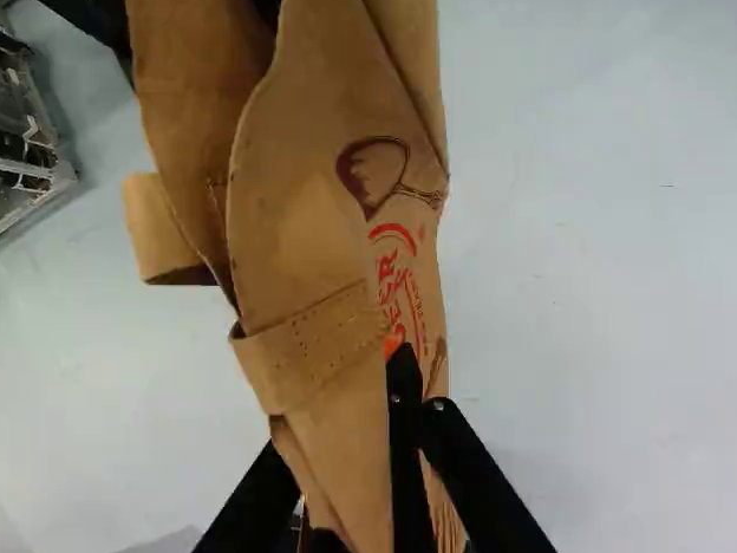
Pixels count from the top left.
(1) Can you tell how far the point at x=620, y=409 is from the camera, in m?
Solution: 0.785 metres
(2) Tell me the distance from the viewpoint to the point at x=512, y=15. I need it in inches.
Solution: 28.7 inches
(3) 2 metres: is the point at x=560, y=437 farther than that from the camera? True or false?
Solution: false
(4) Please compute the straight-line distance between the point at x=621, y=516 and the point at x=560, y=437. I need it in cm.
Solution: 35.8 centimetres
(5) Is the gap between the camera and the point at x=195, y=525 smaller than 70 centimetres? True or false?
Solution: false
